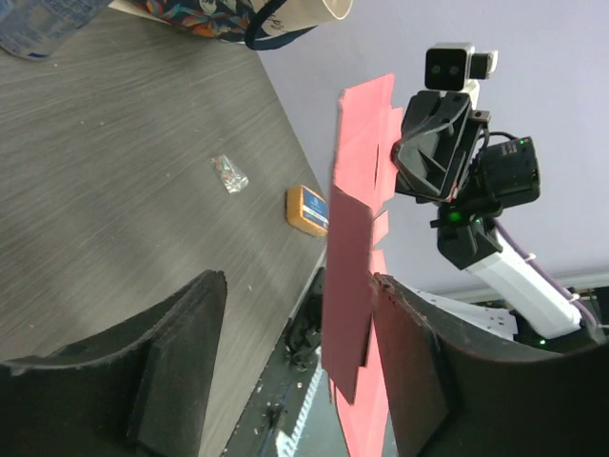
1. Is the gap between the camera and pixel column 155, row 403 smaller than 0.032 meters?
no
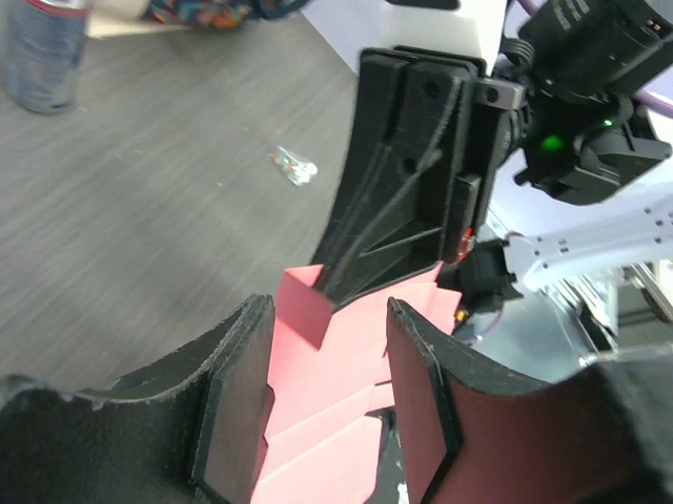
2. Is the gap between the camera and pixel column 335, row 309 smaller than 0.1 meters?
no
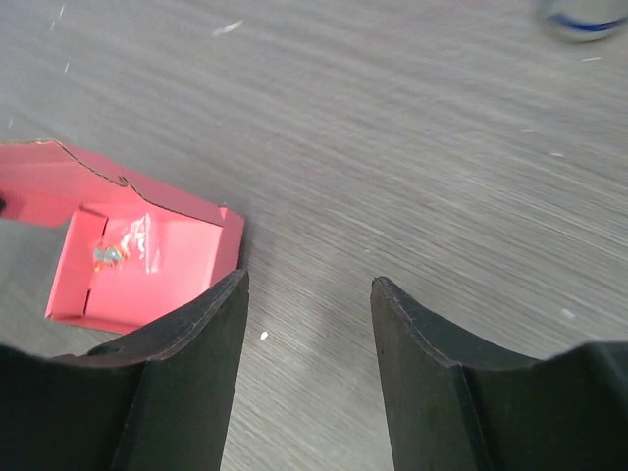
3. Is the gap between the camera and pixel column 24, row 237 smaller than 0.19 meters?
no
